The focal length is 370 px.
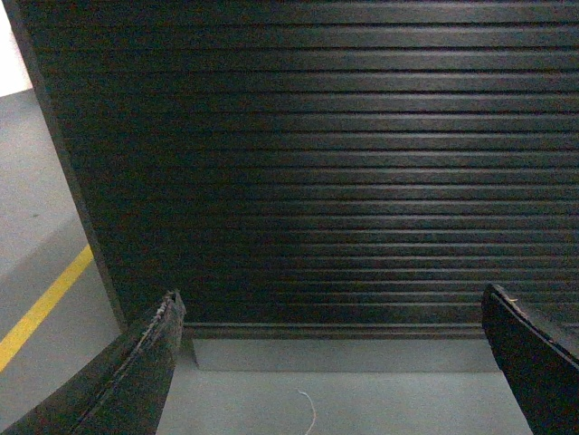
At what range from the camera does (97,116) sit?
0.42 metres

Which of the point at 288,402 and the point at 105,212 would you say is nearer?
the point at 105,212

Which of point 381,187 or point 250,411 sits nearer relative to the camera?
point 381,187

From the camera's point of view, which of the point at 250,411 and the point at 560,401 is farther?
the point at 250,411

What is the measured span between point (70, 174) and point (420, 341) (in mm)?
580

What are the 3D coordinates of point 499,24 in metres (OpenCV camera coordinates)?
(0.205, -0.205, 0.368)

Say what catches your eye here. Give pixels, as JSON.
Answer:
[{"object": "thread", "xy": [314, 413]}]

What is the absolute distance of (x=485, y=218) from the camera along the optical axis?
0.48m

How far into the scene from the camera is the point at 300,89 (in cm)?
39.9

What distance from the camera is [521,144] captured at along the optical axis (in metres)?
0.43

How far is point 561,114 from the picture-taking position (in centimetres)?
40.9

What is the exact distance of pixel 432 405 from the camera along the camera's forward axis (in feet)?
2.07

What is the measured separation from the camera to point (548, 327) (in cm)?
7.8

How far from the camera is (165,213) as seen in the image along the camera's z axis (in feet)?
1.59

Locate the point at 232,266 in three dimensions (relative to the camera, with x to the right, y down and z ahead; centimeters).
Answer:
(-9.6, 6.0, 53.3)

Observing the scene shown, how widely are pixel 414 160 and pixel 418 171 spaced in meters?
0.02

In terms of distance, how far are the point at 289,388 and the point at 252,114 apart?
19.67 inches

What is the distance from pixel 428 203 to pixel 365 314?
212 mm
